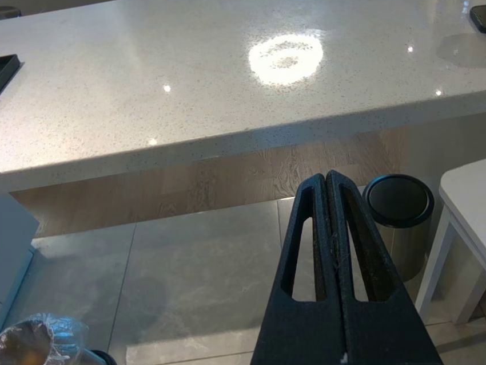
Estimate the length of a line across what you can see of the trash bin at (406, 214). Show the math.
Physical size ≈ 26.7 cm
Opposite edges: (388, 174), (424, 254)
Size in pixels = √((424 - 388)² + (254 - 174)²) = 88 px
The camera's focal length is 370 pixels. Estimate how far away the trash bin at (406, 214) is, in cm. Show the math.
Distance from the camera = focal length × physical size / size in pixels = 370 × 26.7 / 88 = 112.3 cm
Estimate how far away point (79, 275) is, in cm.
135.9
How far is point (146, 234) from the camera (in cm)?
144.5
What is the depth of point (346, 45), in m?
0.600
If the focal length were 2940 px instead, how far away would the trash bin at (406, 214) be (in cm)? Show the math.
Distance from the camera = focal length × physical size / size in pixels = 2940 × 26.7 / 88 = 892.0 cm
